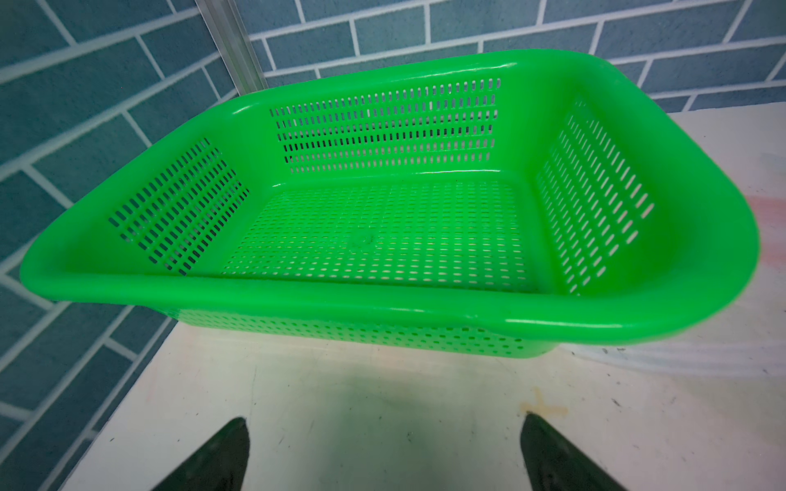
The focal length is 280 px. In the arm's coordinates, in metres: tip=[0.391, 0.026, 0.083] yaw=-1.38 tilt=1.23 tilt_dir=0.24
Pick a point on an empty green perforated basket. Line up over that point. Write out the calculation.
Empty green perforated basket: at (382, 297)
Spot straight below the gripper: (401, 469)
Gap right in the picture ≈ 0.003 m
Gap up in the picture ≈ 0.036 m
Picture right, in the arm's axes = (cos(yaw), sin(yaw)) = (cos(-1.38), sin(-1.38)) = (0.190, -0.982)
Picture up, in the arm's axes = (-sin(yaw), cos(yaw)) = (0.982, 0.190)
Move = gap right × picture right + gap up × picture up = 0.003 × (0.190, -0.982) + 0.036 × (0.982, 0.190) = (0.036, 0.004) m
Goal = tip + move = (0.391, 0.026) + (0.036, 0.004) = (0.427, 0.030) m
Distance to move = √(0.036² + 0.004²) = 0.036 m
Lined up already (within 0.02 m)? 0.036 ≥ 0.02, so no
